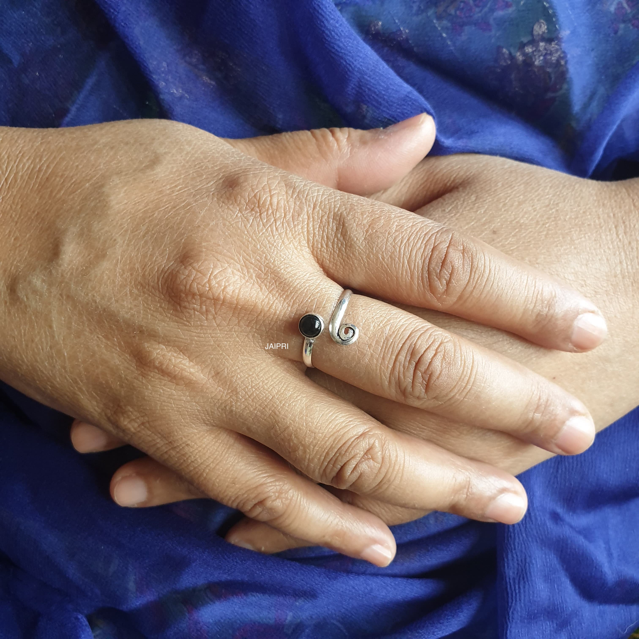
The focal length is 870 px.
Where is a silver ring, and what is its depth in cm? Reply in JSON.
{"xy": [335, 328], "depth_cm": 21.9}
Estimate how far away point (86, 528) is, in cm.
25.6
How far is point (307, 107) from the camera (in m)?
0.264
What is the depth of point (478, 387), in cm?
22.1
